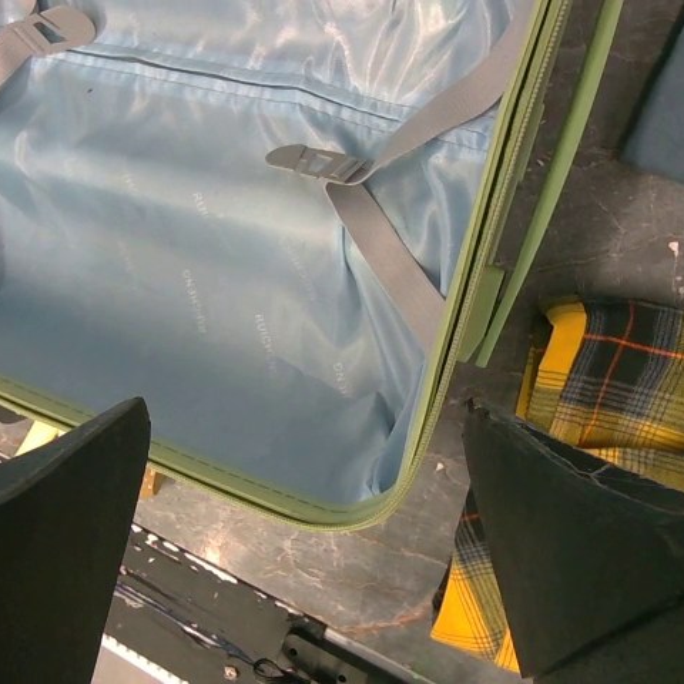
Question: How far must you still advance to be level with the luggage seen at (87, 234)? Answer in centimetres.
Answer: Something like 24.3 centimetres.

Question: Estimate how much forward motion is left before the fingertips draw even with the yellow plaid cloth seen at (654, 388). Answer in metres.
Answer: Close to 0.083 metres.

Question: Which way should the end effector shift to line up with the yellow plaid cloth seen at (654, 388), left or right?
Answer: From what I can see, right.

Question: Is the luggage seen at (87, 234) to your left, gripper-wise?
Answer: Yes.

